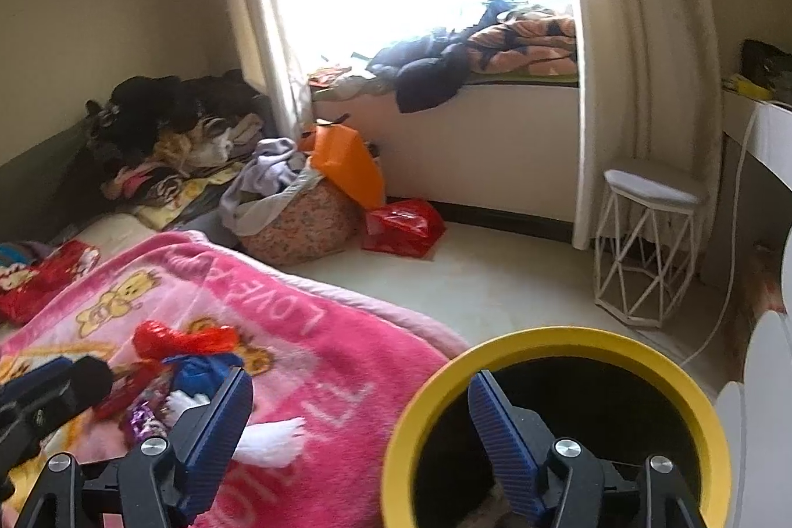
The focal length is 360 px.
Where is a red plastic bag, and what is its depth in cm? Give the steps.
Location: (407, 228)
Opposite edges: (365, 224), (444, 230)
Size in pixels = √((444 − 365)² + (230 − 224)²) = 79 px
True size ≈ 35.7 cm
Distance from the camera = focal length × true size ÷ size in pixels = 360 × 35.7 ÷ 79 = 162.7 cm
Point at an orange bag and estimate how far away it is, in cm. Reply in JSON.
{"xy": [342, 158], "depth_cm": 146.8}
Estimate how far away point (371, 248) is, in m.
1.604
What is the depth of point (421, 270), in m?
1.393
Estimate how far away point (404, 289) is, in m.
1.308
